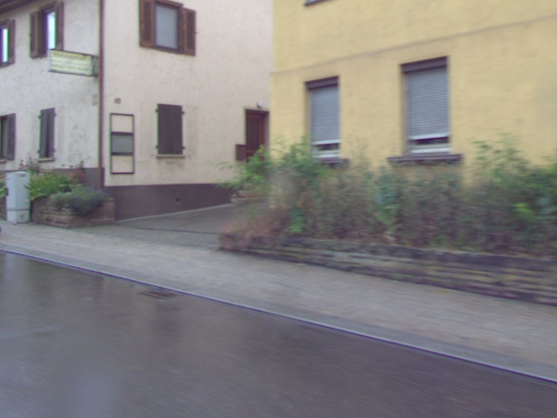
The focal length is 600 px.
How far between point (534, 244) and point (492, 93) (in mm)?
1955

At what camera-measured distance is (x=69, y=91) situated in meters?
15.2

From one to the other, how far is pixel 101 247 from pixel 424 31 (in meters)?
6.69

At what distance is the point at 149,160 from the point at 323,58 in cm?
699

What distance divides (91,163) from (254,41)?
6129mm

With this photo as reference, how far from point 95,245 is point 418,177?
20.6ft

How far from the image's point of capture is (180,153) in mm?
15829

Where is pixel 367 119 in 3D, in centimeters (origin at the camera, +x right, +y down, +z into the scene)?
(133, -130, 878)

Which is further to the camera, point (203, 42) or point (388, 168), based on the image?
point (203, 42)

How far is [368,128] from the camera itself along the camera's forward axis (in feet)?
28.9

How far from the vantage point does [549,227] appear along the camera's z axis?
6.12 metres

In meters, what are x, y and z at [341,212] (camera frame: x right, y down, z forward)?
(0.90, 0.04, 8.47)

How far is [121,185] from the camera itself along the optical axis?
14635mm

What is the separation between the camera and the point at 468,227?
6.92m

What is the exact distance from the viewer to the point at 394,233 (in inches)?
297

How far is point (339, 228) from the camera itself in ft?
27.6

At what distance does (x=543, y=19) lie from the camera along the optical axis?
6.56m

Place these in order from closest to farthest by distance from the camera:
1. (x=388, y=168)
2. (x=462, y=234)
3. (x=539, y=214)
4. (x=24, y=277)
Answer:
1. (x=539, y=214)
2. (x=462, y=234)
3. (x=388, y=168)
4. (x=24, y=277)

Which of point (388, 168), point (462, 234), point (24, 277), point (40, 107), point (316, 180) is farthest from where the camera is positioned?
point (24, 277)

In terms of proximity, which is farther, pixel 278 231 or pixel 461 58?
pixel 278 231

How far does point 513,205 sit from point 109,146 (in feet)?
33.9

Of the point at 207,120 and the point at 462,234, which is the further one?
the point at 207,120

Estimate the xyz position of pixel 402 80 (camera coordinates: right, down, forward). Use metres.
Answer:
(1.77, -1.79, 8.28)
